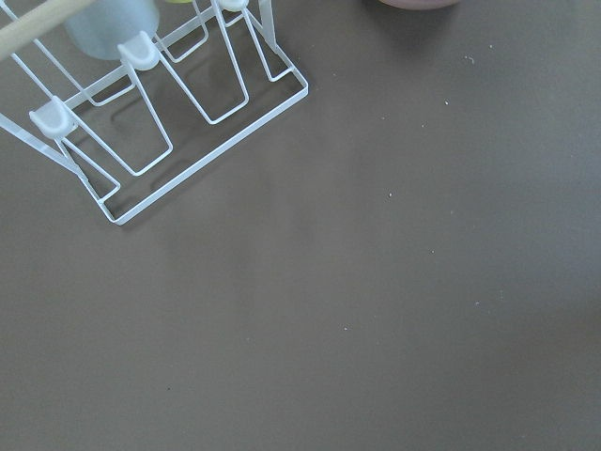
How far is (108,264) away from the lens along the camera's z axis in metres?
0.41

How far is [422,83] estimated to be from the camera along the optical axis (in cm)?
43.8

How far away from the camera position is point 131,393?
1.264ft

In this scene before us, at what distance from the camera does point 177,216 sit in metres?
0.41

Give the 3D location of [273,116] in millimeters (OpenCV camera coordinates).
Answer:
(-27, -109, 430)

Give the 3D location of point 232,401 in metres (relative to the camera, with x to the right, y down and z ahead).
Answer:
(-0.060, 0.152, 0.384)

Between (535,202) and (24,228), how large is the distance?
19.10 inches

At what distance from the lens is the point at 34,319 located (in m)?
0.40

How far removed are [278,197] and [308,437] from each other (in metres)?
0.22

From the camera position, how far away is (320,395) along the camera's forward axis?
1.261 feet

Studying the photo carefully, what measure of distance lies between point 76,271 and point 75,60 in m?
0.21

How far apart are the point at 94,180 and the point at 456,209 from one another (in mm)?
348

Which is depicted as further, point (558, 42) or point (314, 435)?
point (558, 42)

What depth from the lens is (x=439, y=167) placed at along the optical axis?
0.42 meters

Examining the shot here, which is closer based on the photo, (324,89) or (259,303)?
(259,303)

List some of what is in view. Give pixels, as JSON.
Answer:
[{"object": "wire rack", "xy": [160, 121]}]

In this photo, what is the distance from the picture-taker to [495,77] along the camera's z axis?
1.439ft

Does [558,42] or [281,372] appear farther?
[558,42]
